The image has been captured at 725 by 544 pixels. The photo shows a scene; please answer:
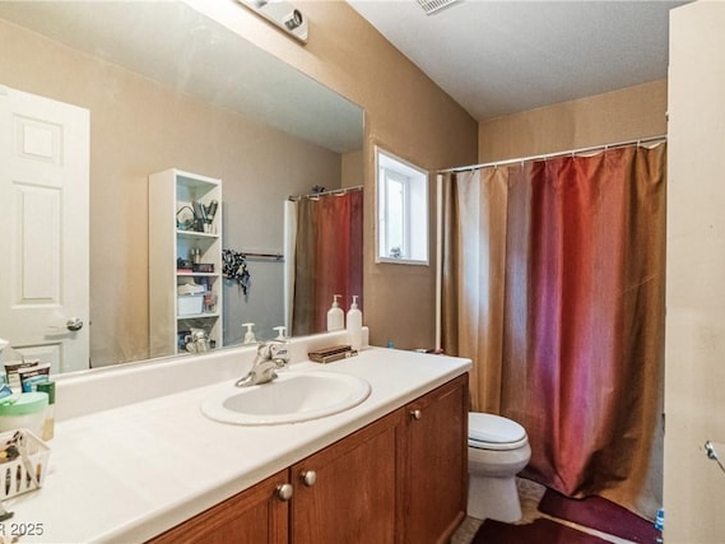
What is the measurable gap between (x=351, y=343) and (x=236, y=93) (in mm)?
1101

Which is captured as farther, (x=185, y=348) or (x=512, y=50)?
(x=512, y=50)

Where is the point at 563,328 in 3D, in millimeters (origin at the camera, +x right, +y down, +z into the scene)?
(1105, 307, 1958)

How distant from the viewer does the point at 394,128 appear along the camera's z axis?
194cm

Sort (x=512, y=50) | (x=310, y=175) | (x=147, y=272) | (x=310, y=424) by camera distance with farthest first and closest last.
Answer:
(x=512, y=50) > (x=310, y=175) > (x=147, y=272) > (x=310, y=424)

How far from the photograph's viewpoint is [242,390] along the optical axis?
115 centimetres

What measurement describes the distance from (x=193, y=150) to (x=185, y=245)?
306mm

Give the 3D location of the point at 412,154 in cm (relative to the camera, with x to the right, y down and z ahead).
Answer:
(29, -67, 208)

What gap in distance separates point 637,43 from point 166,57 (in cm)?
220

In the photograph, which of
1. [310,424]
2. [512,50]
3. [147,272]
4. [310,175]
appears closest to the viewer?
[310,424]

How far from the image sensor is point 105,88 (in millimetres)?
1018

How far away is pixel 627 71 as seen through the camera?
208 centimetres

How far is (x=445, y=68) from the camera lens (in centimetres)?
211

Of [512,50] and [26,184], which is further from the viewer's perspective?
[512,50]

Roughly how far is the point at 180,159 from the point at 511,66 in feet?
6.19

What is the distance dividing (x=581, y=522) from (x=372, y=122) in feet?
7.14

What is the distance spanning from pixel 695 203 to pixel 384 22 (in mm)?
1554

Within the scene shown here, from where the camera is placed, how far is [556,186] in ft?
6.48

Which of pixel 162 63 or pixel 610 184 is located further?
pixel 610 184

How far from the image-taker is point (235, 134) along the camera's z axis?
133 cm

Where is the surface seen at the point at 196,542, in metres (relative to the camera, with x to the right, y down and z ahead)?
(-0.28, 0.45, 0.63)

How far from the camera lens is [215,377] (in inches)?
47.6

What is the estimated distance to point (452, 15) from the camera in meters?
1.69
